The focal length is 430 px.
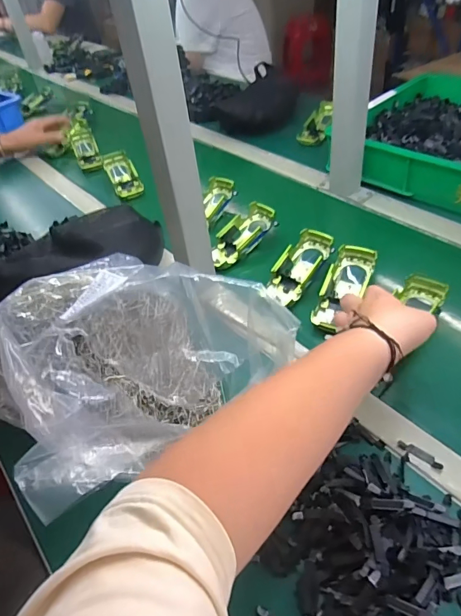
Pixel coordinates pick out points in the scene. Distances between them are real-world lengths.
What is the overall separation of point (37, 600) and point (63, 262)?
0.507m

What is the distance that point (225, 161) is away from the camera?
1031mm

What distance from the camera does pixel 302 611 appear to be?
1.080ft

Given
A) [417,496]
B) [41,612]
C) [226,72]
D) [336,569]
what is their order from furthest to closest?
[226,72], [417,496], [336,569], [41,612]

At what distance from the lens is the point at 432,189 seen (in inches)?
27.52

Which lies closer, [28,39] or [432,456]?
[432,456]

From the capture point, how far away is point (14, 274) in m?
0.632

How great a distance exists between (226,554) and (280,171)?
0.748m

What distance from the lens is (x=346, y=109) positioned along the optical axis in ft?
2.185

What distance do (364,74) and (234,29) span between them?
100.7cm

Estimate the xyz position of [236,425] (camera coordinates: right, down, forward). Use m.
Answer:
(0.004, 0.080, 0.292)

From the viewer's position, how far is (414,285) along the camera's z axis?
1.867ft

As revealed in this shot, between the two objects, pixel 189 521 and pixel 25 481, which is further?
pixel 25 481

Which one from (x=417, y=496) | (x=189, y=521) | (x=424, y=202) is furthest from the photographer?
(x=424, y=202)

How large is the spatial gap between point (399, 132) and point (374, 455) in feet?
2.087

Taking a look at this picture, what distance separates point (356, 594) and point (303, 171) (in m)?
0.724

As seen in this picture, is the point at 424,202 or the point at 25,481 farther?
the point at 424,202

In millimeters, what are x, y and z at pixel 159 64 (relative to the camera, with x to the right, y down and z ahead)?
(-69, -237, 421)

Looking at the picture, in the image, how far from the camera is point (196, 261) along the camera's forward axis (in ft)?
1.864

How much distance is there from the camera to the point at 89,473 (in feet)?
1.232

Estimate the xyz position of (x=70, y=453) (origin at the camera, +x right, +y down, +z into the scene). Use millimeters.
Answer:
(-140, 127, 378)

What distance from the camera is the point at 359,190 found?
2.490 ft

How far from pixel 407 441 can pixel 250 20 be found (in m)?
1.514
